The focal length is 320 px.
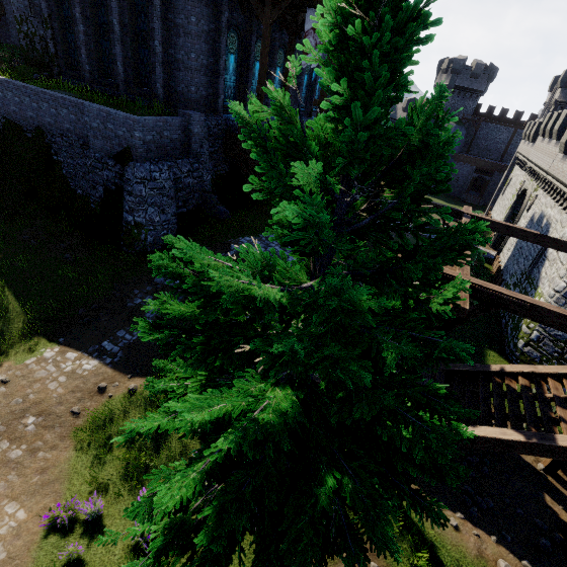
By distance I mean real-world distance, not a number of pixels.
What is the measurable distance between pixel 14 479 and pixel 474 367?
14519mm

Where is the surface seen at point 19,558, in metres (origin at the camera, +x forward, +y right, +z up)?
(7.13, -5.80, -6.06)

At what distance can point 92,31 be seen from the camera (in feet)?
64.5

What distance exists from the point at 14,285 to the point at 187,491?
15775mm

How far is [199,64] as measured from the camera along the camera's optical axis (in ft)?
59.8

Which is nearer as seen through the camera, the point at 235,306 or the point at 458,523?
the point at 235,306

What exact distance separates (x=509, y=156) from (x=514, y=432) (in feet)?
187

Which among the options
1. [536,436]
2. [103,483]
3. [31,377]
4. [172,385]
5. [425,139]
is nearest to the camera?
[425,139]

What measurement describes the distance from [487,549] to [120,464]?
1018cm

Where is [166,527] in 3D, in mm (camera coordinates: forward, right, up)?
(4470, -1629, -3402)

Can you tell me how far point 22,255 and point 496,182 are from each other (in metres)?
55.7

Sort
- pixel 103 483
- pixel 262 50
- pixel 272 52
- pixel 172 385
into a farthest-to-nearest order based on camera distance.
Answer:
pixel 272 52 → pixel 262 50 → pixel 103 483 → pixel 172 385

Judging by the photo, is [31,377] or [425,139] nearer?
[425,139]

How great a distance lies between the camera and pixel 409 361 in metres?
2.61

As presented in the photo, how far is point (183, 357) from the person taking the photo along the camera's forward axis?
12.0 meters

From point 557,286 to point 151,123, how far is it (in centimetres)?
2101

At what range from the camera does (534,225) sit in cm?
2244

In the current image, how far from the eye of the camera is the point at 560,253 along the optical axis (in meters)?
16.4

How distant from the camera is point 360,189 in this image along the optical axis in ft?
10.9

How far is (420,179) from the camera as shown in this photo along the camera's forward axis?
3.02 meters

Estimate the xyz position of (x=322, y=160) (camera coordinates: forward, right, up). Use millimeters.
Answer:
(3573, 429, 1340)

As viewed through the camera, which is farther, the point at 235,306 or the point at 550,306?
the point at 550,306

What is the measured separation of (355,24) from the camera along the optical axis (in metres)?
2.52
